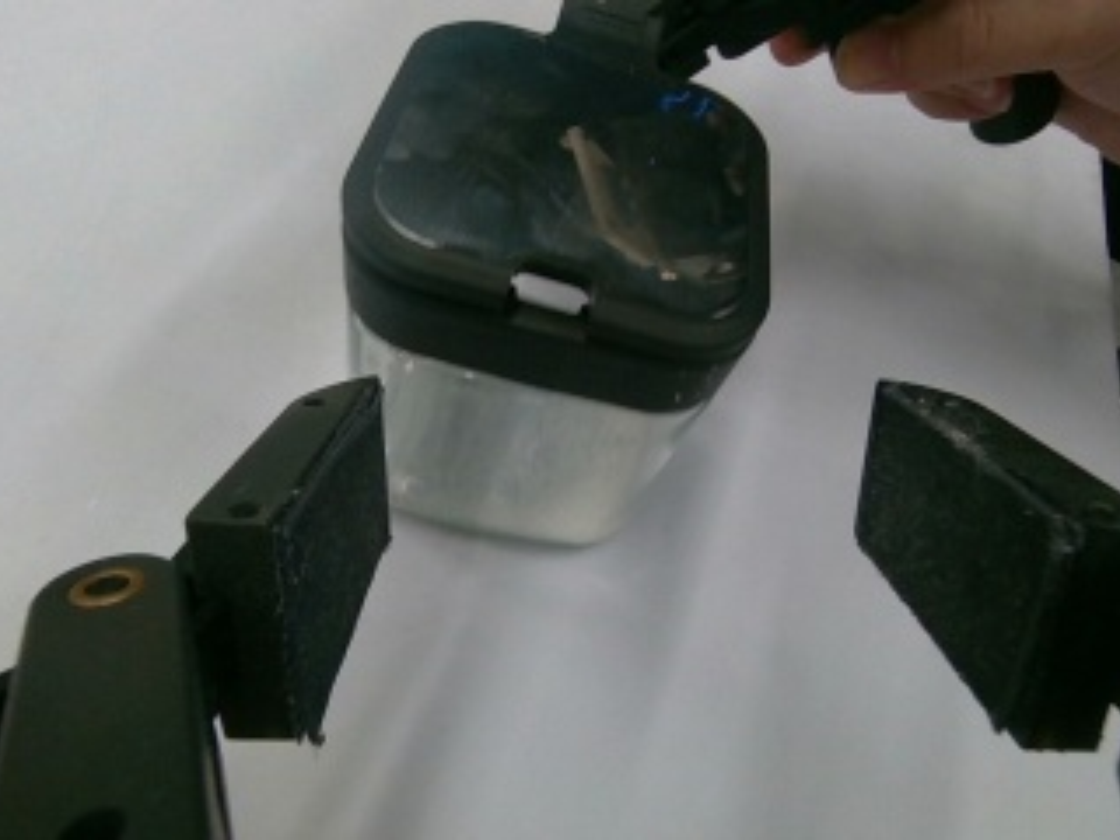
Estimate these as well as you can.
I'd like to know the width of the lid at <558, 239>. Round it. Tell me briefly.

The lid at <558, 239>: about 0.07 metres.

depth from camera for the lid at <558, 239>
Round it. Answer in a sentence.

It's 0.13 metres away.

